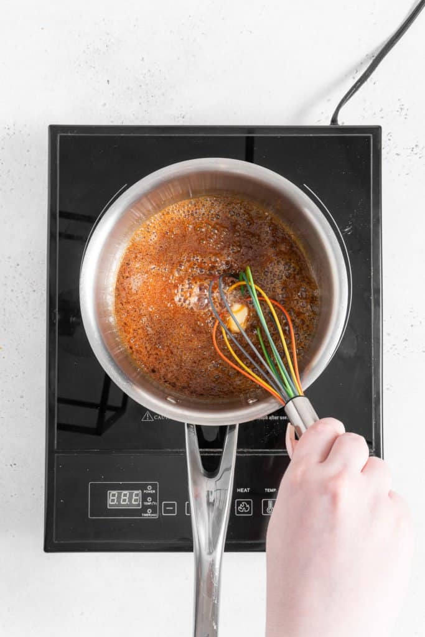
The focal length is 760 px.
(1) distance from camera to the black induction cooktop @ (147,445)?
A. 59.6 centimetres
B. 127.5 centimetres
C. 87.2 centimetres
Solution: A
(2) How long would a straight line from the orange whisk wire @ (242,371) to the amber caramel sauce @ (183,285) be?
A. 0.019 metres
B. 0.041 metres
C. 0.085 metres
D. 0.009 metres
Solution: C
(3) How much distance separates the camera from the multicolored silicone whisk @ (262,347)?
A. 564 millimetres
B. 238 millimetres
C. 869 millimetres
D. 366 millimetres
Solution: A
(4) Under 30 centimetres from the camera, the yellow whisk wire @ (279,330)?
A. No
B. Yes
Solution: A
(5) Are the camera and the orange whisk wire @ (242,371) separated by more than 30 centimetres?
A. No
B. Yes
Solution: B
